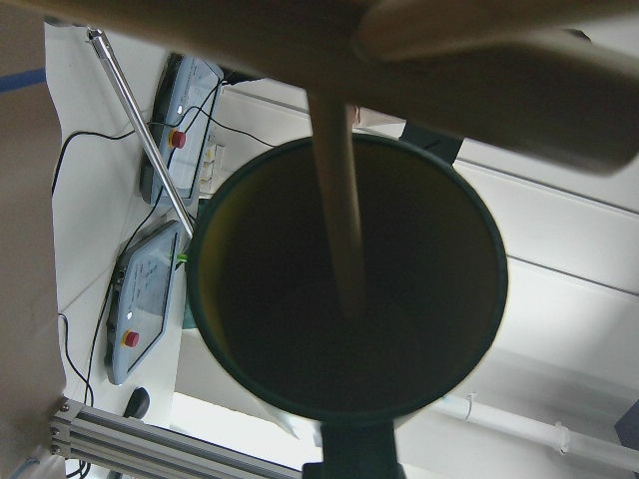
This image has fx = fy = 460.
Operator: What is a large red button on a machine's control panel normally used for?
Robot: Emergency stopping
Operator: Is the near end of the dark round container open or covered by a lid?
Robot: Open
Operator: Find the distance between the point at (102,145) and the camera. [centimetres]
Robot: 65.6 cm
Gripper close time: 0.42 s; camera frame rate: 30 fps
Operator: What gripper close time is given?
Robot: The gripper close time is 0.42 s.
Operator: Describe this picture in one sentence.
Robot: A close view of a dark round cup-like object with a wooden rod in front of it, with two tablet-like control panels, cables and metal bars on a white surface behind.
